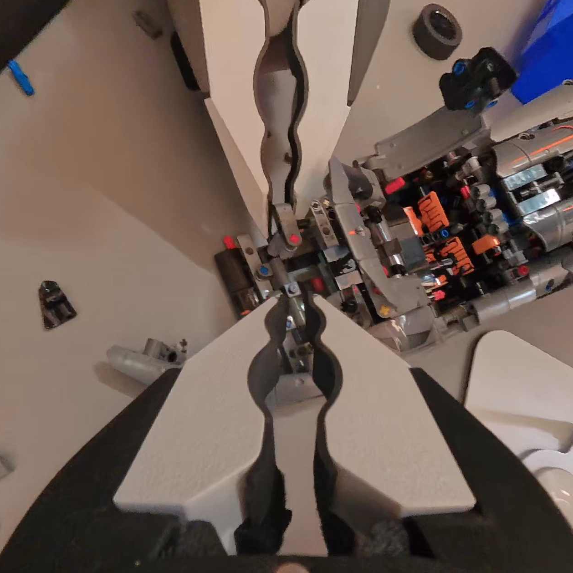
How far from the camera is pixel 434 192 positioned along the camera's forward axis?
0.785 ft

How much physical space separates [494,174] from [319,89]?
13.3 cm

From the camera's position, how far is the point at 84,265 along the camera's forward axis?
19.3cm

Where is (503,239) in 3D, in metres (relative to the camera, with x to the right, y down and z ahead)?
(0.130, -0.026, 0.221)

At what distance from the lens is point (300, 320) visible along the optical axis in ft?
0.618

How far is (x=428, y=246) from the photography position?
0.227 metres

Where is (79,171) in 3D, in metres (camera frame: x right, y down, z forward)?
(-0.110, -0.058, 0.209)

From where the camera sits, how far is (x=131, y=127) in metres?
0.228

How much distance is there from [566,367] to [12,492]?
36.1 cm

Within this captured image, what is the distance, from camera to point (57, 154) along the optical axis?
0.685ft

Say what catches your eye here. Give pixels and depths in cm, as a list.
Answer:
- car [451, 237]: 23.3 cm
- bumper strip [297, 345]: 18.7 cm

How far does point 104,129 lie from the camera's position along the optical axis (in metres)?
0.223

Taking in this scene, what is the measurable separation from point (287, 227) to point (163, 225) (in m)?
0.078

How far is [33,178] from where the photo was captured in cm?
20.0

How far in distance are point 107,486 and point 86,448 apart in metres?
0.011
